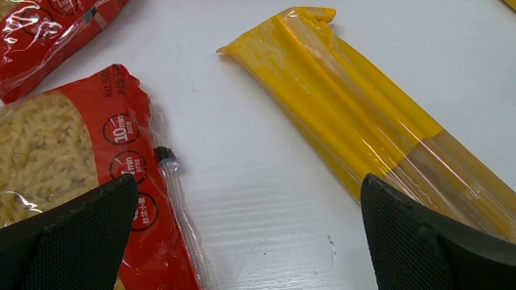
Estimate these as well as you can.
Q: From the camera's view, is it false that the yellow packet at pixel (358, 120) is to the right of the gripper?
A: no
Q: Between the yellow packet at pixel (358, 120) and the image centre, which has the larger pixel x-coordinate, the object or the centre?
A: the object
